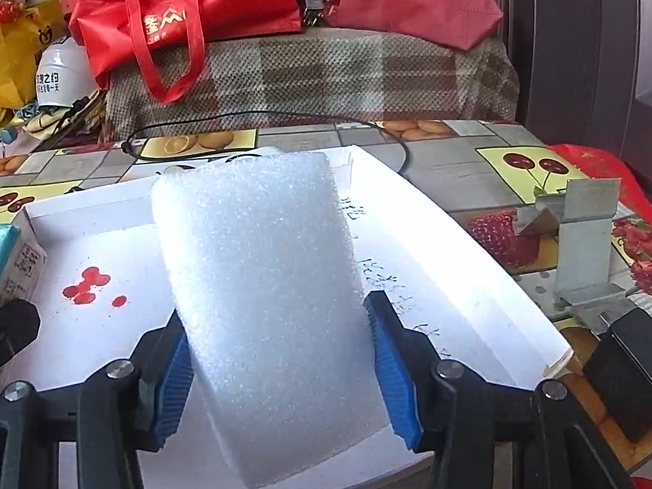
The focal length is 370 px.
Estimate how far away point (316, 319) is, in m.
0.093
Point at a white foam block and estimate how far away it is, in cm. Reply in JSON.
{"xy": [256, 240], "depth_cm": 9.3}
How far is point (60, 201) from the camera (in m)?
0.272
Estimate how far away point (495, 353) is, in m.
0.165
